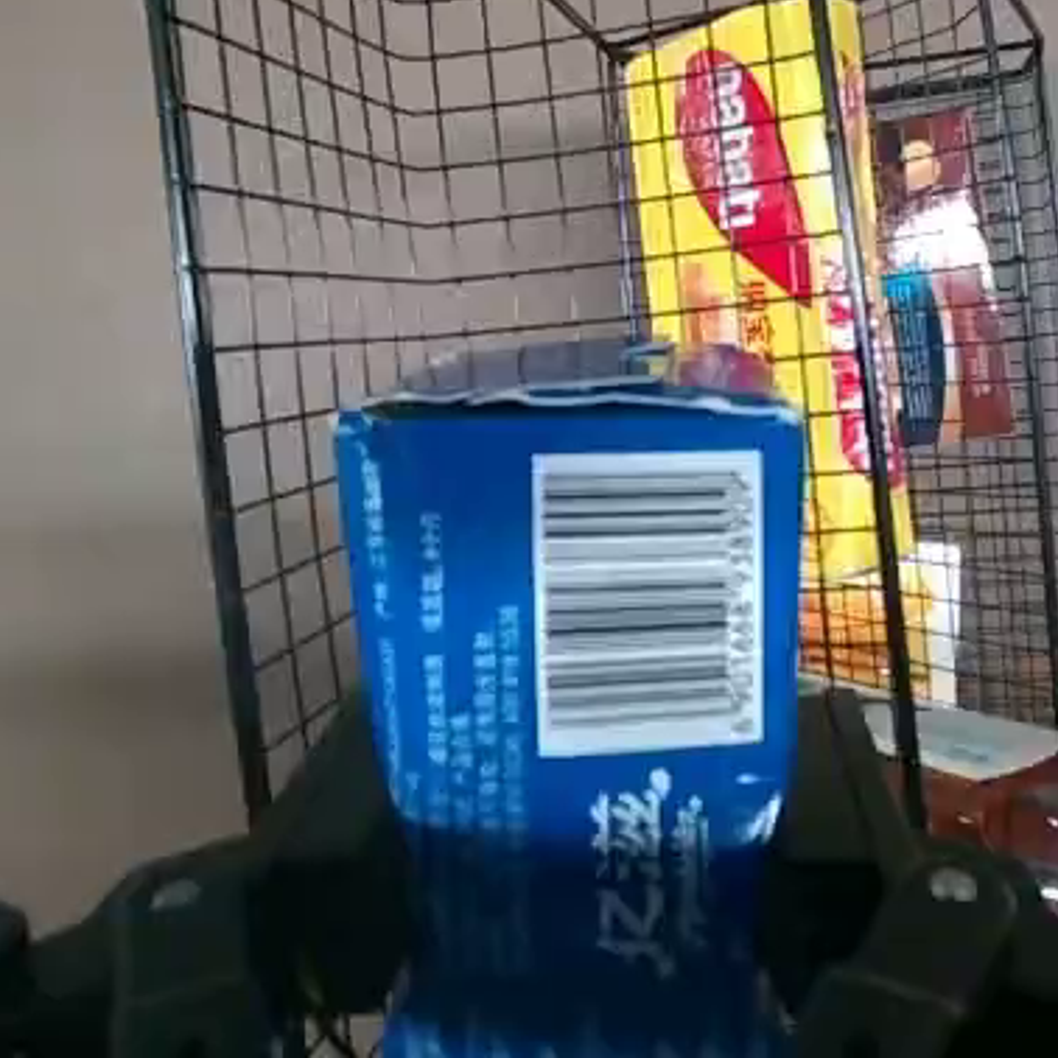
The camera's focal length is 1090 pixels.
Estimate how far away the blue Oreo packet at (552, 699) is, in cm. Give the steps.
Real size ≈ 4.3 cm
Edge pixels: (370, 702), (793, 697)
Size in the image = sqrt((793 - 370)^2 + (702 - 697)^2) = 423 px
Depth = focal length * real size / size in the image = 1090 * 4.3 / 423 = 11.1 cm
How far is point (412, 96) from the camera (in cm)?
61.5
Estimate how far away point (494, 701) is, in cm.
11.0
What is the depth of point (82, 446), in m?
0.670
